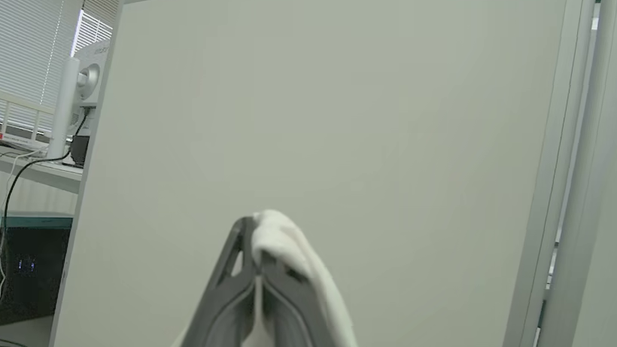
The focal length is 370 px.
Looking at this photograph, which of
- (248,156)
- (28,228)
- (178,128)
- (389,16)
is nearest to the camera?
(389,16)

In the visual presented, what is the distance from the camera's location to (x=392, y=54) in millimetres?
587

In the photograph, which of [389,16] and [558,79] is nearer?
[558,79]

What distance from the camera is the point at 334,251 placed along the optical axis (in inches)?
23.63

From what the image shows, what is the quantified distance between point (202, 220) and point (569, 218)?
21.89 inches

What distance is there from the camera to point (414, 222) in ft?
1.84

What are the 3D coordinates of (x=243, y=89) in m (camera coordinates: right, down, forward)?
(-0.122, -0.157, 0.686)

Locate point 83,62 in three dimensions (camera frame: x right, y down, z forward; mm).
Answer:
(-681, -336, 1038)

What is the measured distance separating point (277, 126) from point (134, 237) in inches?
16.06

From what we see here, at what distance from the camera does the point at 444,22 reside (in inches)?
22.10

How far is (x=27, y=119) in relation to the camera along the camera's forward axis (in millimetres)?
1921

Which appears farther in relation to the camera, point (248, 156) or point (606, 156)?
point (248, 156)

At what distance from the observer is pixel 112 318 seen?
0.78m

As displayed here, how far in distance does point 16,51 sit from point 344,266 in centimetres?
222.3

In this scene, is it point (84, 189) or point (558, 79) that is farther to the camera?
point (84, 189)

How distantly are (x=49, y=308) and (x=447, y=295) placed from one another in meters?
1.79

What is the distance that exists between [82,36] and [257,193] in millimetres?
2131

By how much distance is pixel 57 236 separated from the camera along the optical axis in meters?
1.51

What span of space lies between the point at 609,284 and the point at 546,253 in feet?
0.23

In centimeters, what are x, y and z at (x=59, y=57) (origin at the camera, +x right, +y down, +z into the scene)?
(-147.6, -68.9, 200.7)

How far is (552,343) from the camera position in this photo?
0.49 m

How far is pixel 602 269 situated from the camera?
48.6cm

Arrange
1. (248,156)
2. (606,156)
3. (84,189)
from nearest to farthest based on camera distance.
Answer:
(606,156) → (248,156) → (84,189)
